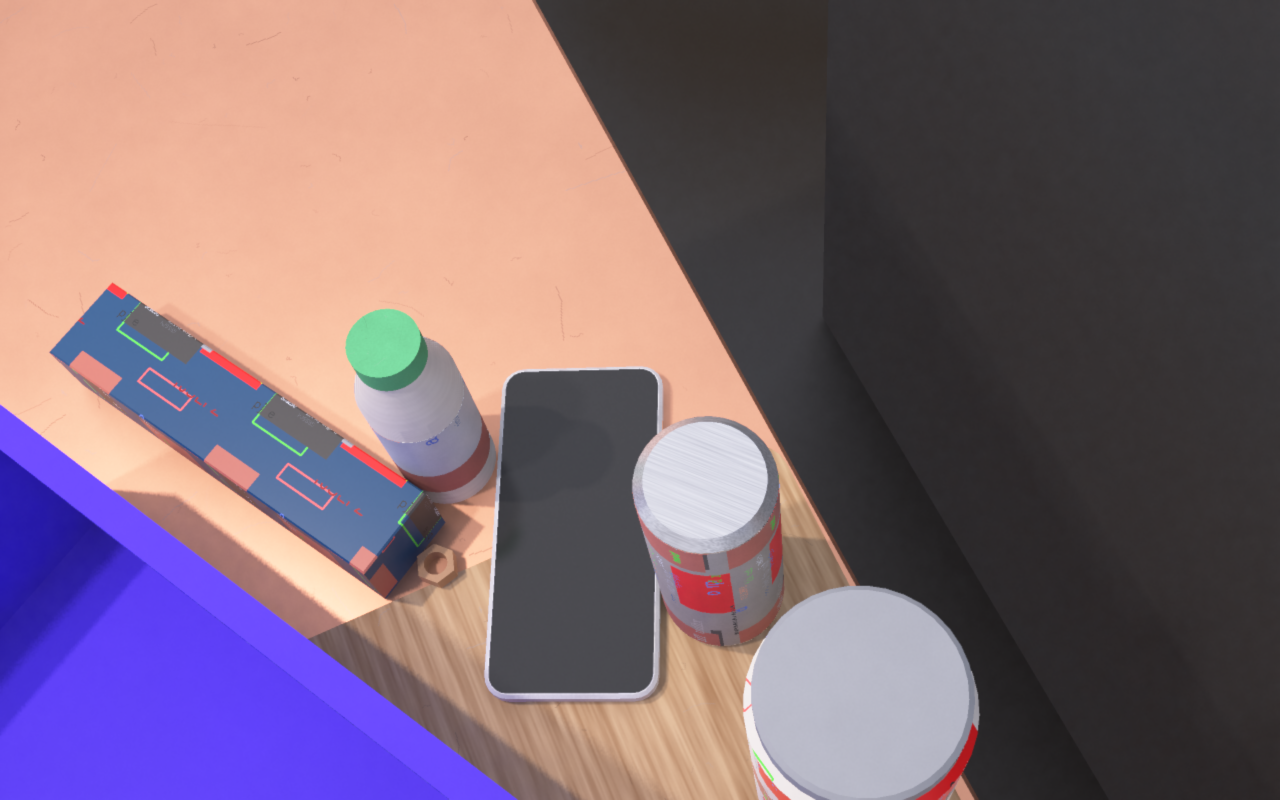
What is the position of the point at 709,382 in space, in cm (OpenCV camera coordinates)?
(3.2, -0.8, 71.2)

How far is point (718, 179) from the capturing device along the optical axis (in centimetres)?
180.7

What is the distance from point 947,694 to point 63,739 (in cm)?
39.8

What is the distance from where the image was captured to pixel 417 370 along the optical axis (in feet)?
1.97

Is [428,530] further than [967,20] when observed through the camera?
No

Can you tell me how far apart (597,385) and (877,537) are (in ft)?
3.12

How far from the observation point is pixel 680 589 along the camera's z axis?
59.3 centimetres

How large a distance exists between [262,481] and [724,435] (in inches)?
9.05

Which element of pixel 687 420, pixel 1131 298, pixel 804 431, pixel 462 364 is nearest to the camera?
pixel 687 420

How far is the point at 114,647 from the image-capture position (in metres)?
0.68

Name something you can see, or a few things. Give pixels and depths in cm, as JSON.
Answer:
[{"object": "bottle", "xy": [419, 407], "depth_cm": 61.6}, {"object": "can", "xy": [713, 527], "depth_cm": 54.1}]

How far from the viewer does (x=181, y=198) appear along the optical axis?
2.573ft

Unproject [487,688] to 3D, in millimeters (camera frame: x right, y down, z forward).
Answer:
(-66, 125, 663)

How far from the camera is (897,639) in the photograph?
499 mm

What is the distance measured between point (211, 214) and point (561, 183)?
0.590ft

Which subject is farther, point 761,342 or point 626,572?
point 761,342

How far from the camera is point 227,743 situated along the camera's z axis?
0.66 metres

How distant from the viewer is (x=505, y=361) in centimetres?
72.7
